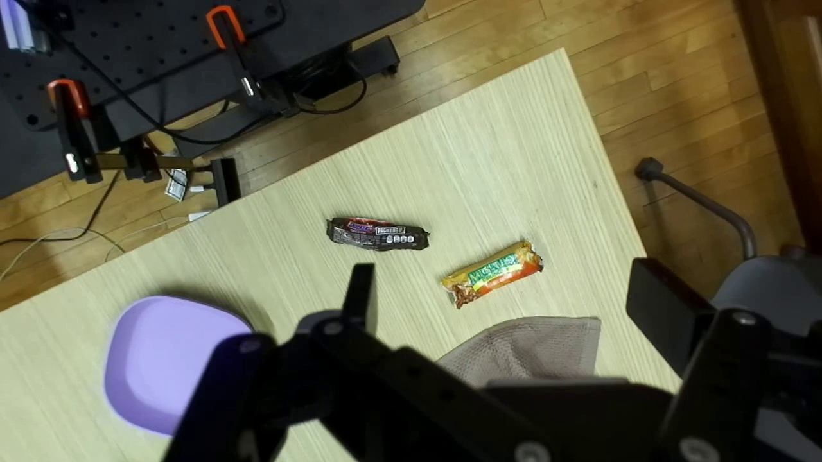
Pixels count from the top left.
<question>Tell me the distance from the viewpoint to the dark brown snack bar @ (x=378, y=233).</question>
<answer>57.8cm</answer>
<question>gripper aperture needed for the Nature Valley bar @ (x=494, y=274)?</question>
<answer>4.0cm</answer>
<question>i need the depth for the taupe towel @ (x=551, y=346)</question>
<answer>63.2cm</answer>
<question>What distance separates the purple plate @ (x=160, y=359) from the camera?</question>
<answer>61.6cm</answer>
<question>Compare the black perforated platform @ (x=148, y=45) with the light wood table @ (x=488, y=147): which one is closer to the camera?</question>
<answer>the black perforated platform</answer>
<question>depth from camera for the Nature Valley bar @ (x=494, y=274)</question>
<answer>59.2cm</answer>
